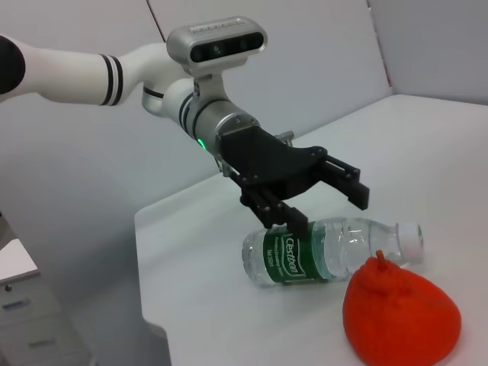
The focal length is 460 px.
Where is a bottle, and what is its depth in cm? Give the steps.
Position in the image: (338, 244)
Opposite edges: (243, 259), (422, 239)
Size in pixels = √((422 - 243)² + (259 - 239)²) = 180 px
Real size ≈ 17.7 cm
Depth = focal length · real size / size in pixels = 460 · 17.7 / 180 = 45.2 cm
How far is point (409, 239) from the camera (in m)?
0.42
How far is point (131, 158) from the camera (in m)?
0.86
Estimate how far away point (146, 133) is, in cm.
86.2
